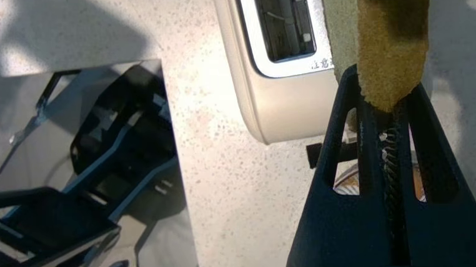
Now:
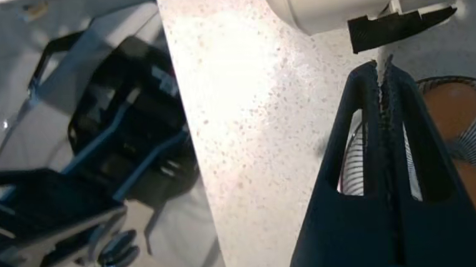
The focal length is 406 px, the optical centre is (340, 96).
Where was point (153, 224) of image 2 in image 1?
[144, 240]
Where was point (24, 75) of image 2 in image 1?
[34, 90]
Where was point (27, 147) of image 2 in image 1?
[31, 161]
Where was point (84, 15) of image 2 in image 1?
hidden
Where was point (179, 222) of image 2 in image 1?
[168, 241]
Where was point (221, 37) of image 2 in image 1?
[215, 114]
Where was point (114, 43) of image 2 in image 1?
[120, 71]
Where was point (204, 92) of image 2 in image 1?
[198, 157]
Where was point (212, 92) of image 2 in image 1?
[205, 157]
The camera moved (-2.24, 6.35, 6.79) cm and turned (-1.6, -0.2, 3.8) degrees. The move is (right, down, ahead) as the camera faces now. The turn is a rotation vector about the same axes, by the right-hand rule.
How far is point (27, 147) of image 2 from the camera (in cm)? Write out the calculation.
Same point in image 1: (31, 161)
Lens distortion: small
Without the rotation = (31, 161) rotated by (1.6, 0.2, -3.8) degrees = (39, 169)
Parallax in y = 169 - 147 = 22 px
Pixels from centre = 169 - 96 = 73 px
Depth = (focal length · move down - pixels from centre · move ahead) / parallax = (406 · 6.35 - 73 · 6.79) / 22 = (2578.1 - 495.67) / 22 = 2082.43 / 22 = 94.7 cm
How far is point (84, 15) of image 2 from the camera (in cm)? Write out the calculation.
Same point in image 1: hidden, so can't triangulate
Depth by eye ≈ 111.6 cm
